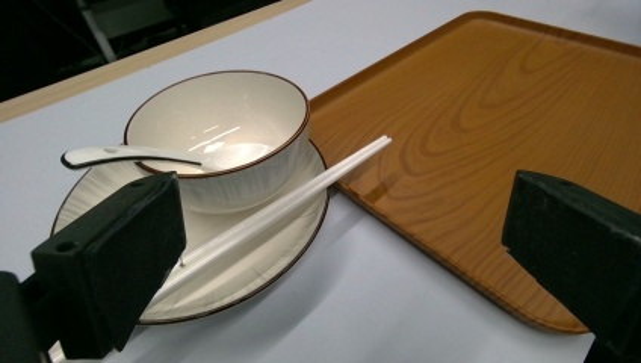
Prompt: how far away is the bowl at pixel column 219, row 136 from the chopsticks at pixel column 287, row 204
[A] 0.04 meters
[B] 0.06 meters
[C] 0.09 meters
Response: C

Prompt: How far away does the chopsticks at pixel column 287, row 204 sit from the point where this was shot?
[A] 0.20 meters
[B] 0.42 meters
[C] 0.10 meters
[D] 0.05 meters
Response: A

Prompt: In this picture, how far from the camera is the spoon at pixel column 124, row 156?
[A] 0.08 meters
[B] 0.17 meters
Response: B

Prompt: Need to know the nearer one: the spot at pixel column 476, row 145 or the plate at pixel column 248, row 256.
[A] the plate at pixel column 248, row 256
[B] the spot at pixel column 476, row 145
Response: A

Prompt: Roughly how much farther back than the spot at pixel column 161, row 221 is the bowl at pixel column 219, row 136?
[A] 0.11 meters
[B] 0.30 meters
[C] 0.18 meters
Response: C

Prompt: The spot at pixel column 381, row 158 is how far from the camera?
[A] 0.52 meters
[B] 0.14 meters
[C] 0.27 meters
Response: C

